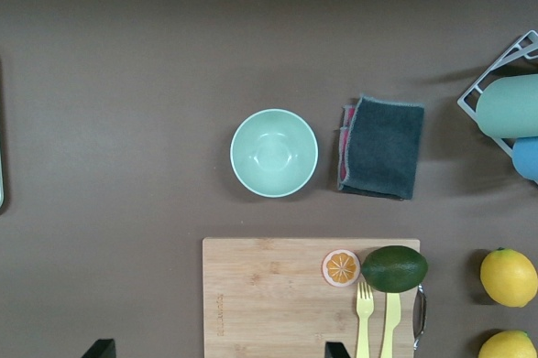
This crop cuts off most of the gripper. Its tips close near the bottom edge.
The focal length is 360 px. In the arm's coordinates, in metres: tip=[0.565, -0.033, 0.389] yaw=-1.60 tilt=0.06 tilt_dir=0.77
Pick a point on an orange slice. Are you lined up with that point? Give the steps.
Orange slice: pixel (341, 265)
Spot straight below the gripper: (248, 241)
Offset right in the image ≈ 0.140 m
Offset up in the image ≈ -0.037 m
Image right, in the arm's axes = (cos(yaw), sin(yaw)) = (cos(-1.60), sin(-1.60)) = (-0.029, -1.000)
Image up, in the arm's axes = (-sin(yaw), cos(yaw)) = (1.000, -0.029)
Move = offset right × image right + offset up × image up = 0.140 × (-0.029, -1.000) + (-0.037) × (1.000, -0.029) = (-0.041, -0.139) m
New position = tip + move = (0.565, -0.033) + (-0.041, -0.139) = (0.524, -0.172) m
Length of the move = √((-0.041)² + (-0.139)²) = 0.145 m
Lined up (within 0.02 m)? 0.145 ≥ 0.02, so no
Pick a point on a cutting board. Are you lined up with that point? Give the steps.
Cutting board: pixel (274, 311)
Spot straight below the gripper: (248, 241)
Offset right in the image ≈ 0.039 m
Offset up in the image ≈ -0.109 m
Image right, in the arm's axes = (cos(yaw), sin(yaw)) = (cos(-1.60), sin(-1.60)) = (-0.029, -1.000)
Image up, in the arm's axes = (-sin(yaw), cos(yaw)) = (1.000, -0.029)
Move = offset right × image right + offset up × image up = 0.039 × (-0.029, -1.000) + (-0.109) × (1.000, -0.029) = (-0.110, -0.036) m
New position = tip + move = (0.565, -0.033) + (-0.110, -0.036) = (0.455, -0.069) m
Length of the move = √((-0.110)² + (-0.036)²) = 0.116 m
Lined up (within 0.02 m)? 0.116 ≥ 0.02, so no
